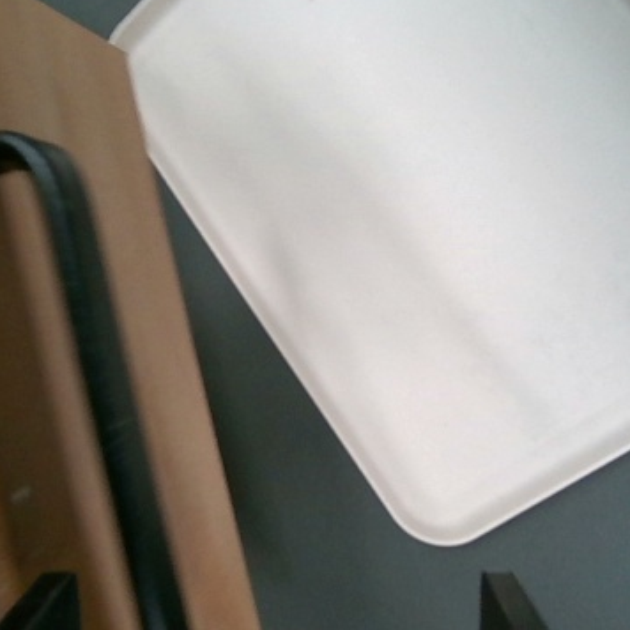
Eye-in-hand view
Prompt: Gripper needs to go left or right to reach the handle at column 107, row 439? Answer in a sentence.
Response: To grasp the handle at column 107, row 439, the jaws have to slide left.

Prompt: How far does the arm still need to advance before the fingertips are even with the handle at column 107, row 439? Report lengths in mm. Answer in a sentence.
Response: The approach depth from the fingertips to the handle at column 107, row 439 is about 26 millimeters.

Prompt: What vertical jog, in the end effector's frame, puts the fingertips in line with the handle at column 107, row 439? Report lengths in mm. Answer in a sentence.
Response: In the gripper's frame, the vertical correction needed to align with the handle at column 107, row 439 is 27 millimeters up.

